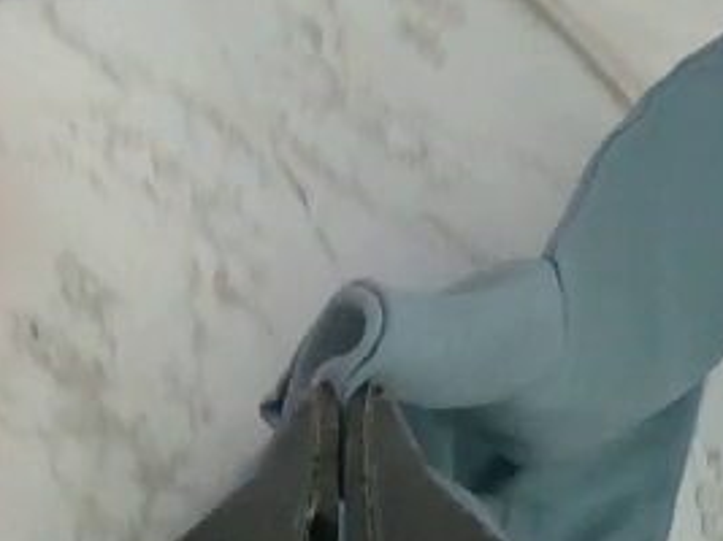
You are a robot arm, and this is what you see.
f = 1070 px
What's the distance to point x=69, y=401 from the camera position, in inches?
About 22 inches

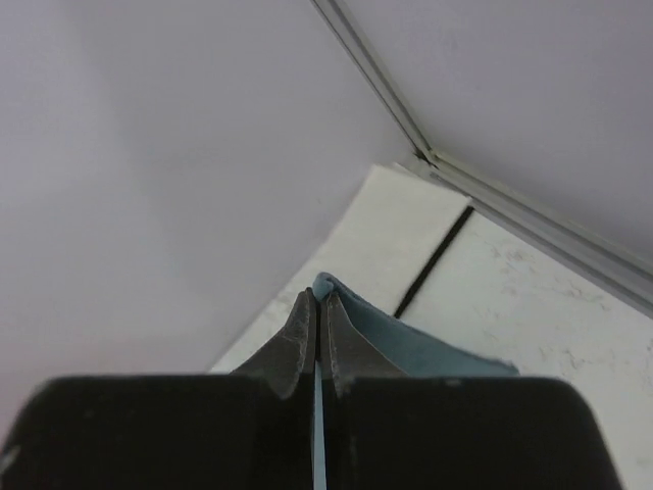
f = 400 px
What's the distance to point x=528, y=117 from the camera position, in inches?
About 17 inches

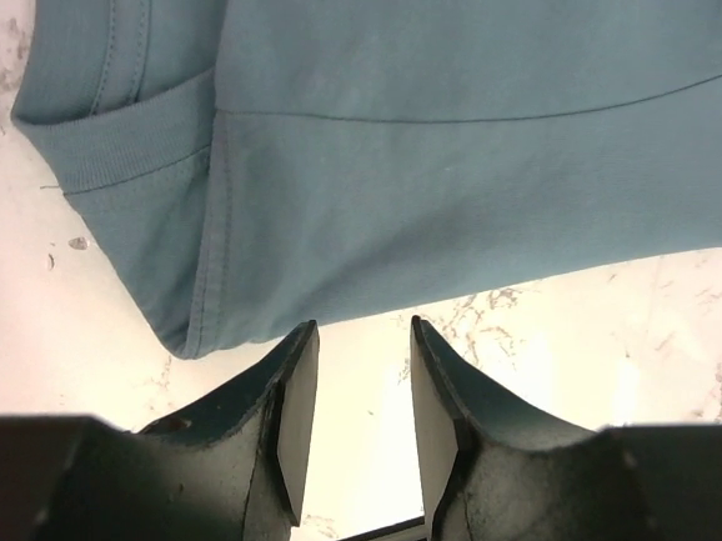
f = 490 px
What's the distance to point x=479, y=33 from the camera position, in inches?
About 7 inches

